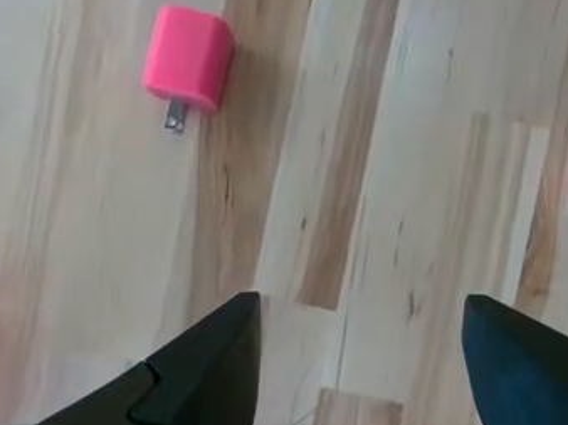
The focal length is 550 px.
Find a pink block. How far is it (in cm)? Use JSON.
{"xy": [190, 52], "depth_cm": 24.7}
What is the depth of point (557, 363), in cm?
7.5
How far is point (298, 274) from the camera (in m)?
0.279
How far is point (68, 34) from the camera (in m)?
0.283
